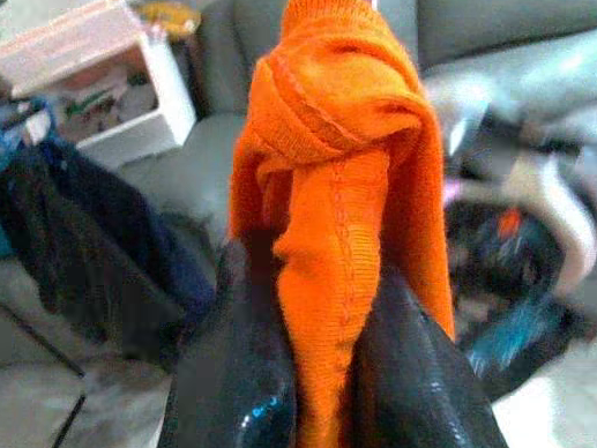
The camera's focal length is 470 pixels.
Compute the depth of the point at <284, 288> in camera coordinates. Measure in millimetres. Roughly is fine.
Answer:
66
how far away is the point at <357, 8> from the camera in this shot
Measure in millimetres. Roughly is fine.
Answer:
74
The point at <423, 114> — depth (millimetres)? Roughly is fine.
Answer:
69
farther from camera: the point at <168, 74> than the point at <377, 155>?
Answer:
yes
How far from the point at <423, 114> is the point at <358, 268> (millimetres)? Roughly is fine.
Answer:
25
If I'm looking through this camera, how far away is the point at <358, 268> (millimetres)? Roughly is fine.
Answer:
62
How far apart are the point at <168, 74> and the point at <284, 288> in real space, point to point (millimetres)? Roughly is fine.
Answer:
1345
